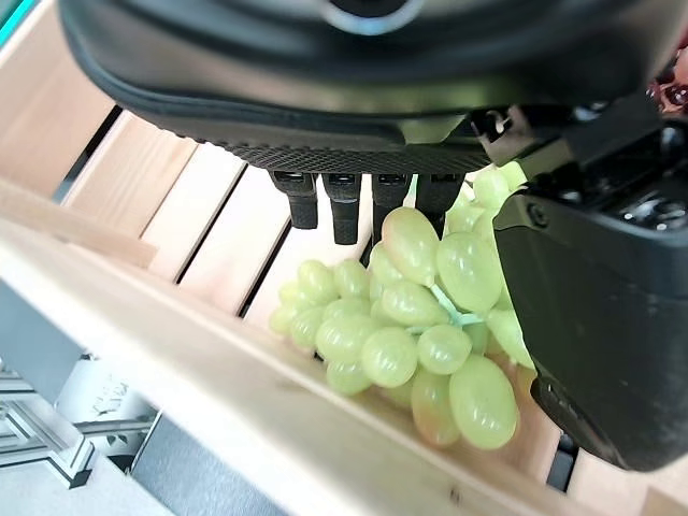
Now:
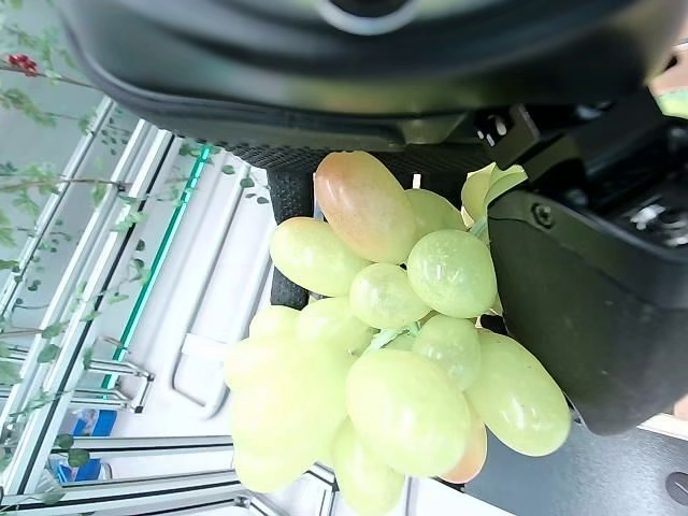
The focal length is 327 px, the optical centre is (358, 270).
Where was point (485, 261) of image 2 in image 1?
moved
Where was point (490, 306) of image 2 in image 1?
moved
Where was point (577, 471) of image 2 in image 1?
hidden
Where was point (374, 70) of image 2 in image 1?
on the gripper
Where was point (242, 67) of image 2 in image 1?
on the gripper
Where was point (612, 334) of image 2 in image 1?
on the gripper
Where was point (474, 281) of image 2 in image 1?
moved
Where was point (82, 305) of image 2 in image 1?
out of view
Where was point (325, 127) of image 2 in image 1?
on the gripper
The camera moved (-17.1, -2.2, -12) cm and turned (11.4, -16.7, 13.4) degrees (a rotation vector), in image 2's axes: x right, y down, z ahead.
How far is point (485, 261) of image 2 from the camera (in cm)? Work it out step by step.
Match in image 1: it moved, so can't triangulate
Depth by eye ≈ 7.7 cm
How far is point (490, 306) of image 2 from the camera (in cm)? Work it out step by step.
Match in image 1: it moved, so can't triangulate
Depth by eye ≈ 8.1 cm
